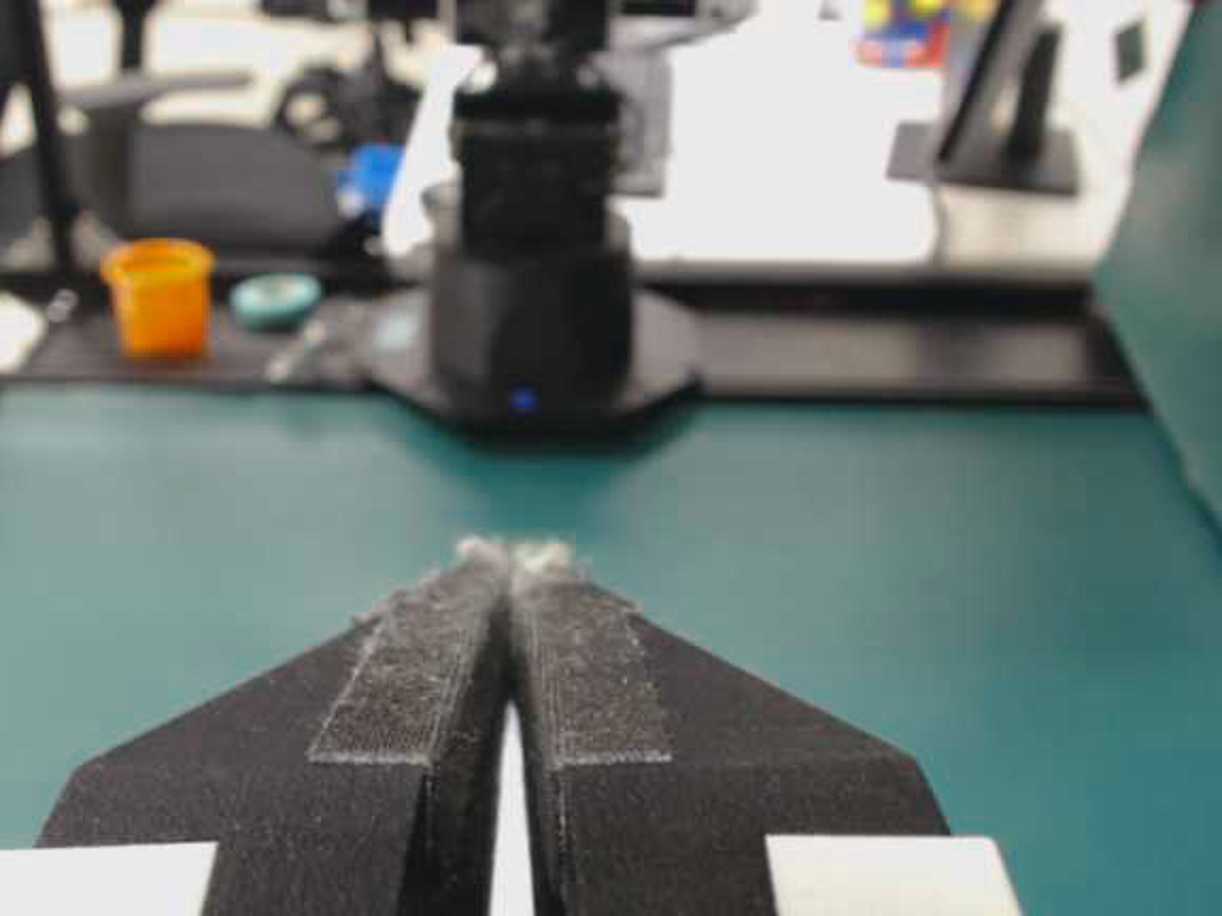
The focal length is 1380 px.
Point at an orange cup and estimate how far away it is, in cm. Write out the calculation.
Location: (162, 294)
Opposite edges: (157, 241), (157, 360)
Apparent size = 360 - 241 = 119 px
Physical size ~ 7.8 cm
Depth = focal length * physical size / apparent size = 1380 * 7.8 / 119 = 90.5 cm
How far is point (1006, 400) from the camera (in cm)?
84.3
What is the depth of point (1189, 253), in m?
0.728
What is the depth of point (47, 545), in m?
0.682
